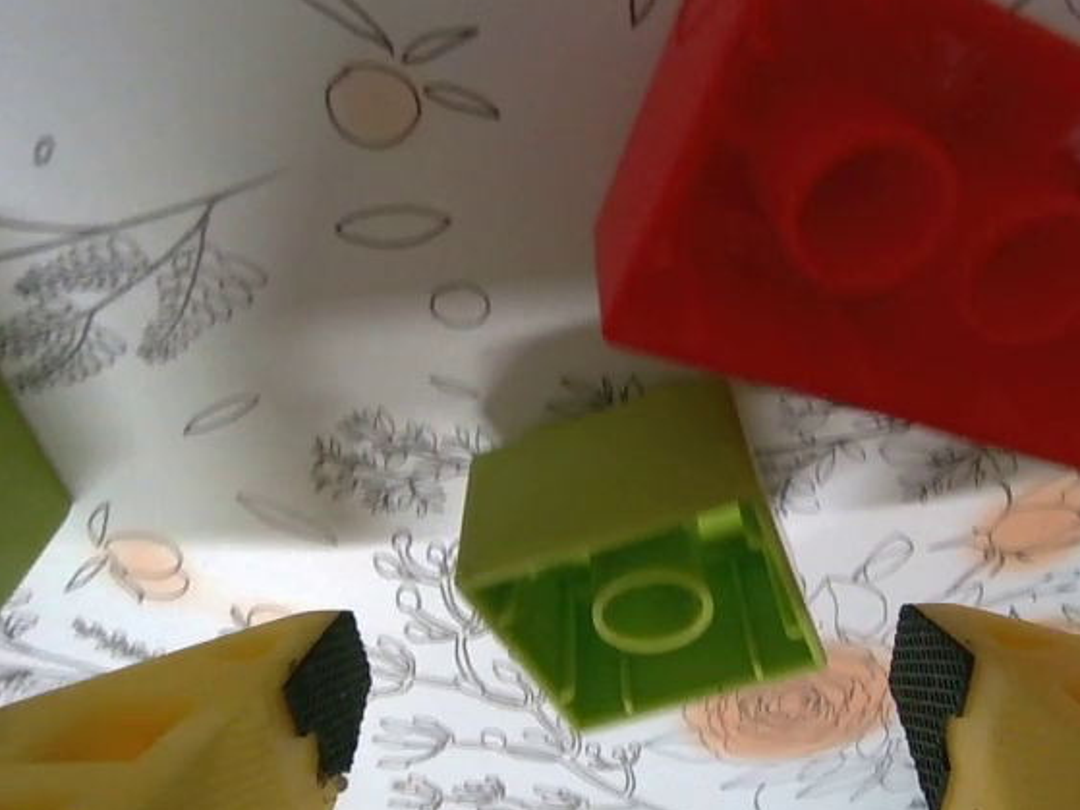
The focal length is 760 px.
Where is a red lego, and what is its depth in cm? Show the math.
Position in the image: (928, 223)
Edge pixels: (897, 414), (1006, 11)
Size in pixels = sqrt((1006 - 897)**2 + (414 - 11)**2) = 417 px
True size ~ 3.2 cm
Depth = focal length * true size / size in pixels = 760 * 3.2 / 417 = 5.8 cm
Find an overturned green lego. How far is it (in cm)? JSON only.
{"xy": [636, 578], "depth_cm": 8.0}
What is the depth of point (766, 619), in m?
0.09
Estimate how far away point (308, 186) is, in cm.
7.4
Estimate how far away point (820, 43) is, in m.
0.05
